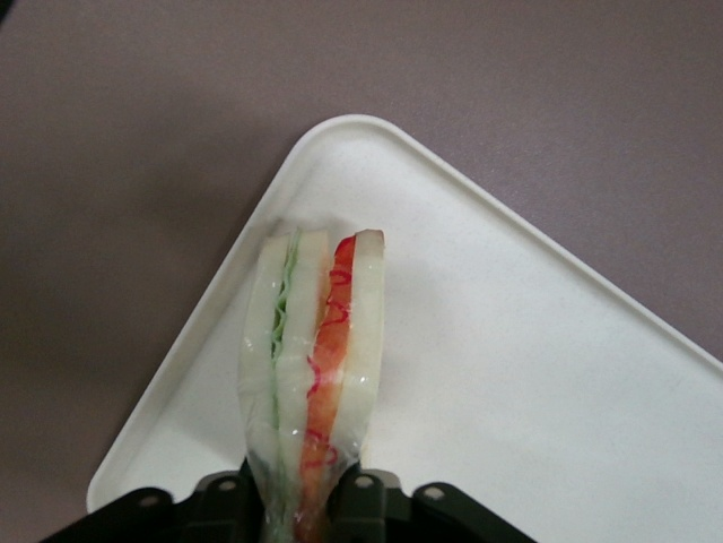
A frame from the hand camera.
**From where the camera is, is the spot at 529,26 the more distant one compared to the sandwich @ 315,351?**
yes

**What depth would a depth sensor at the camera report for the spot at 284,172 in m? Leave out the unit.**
0.202

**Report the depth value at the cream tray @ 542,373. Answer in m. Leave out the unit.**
0.222

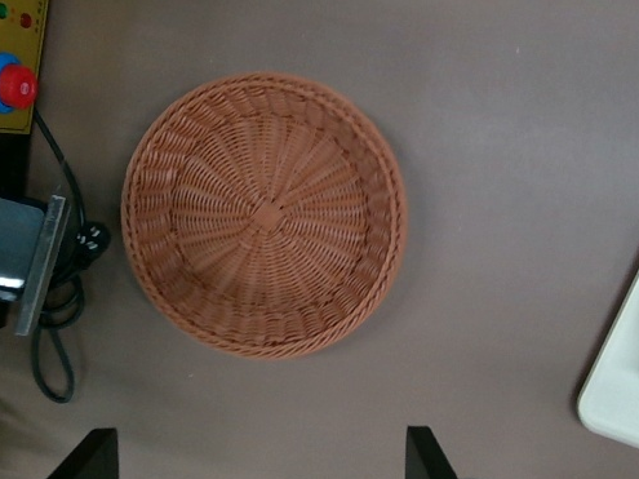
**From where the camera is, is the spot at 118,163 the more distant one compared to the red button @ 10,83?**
yes

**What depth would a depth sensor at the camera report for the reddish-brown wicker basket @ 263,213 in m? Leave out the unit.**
0.537

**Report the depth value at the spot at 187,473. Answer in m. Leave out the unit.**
0.616

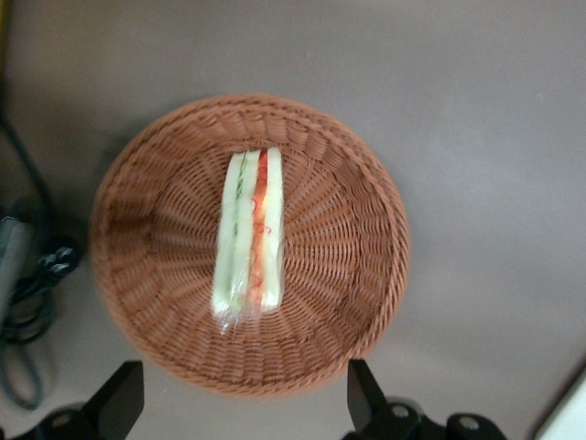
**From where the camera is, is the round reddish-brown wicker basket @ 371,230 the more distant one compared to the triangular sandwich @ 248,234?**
yes

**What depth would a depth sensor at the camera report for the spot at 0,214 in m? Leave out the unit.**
0.364

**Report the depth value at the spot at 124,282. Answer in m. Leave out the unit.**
0.343

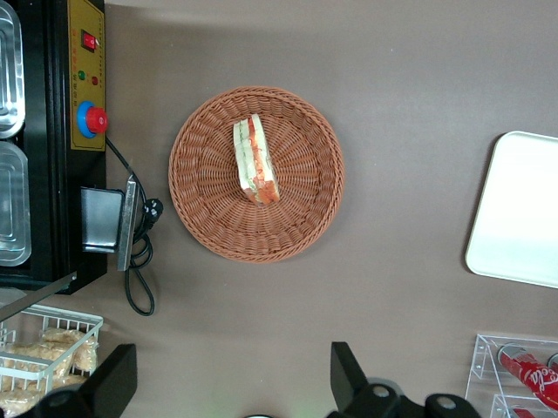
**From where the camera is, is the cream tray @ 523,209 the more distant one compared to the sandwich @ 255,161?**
yes

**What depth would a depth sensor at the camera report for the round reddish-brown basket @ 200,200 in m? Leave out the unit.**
0.595

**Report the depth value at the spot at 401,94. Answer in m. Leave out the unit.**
0.581

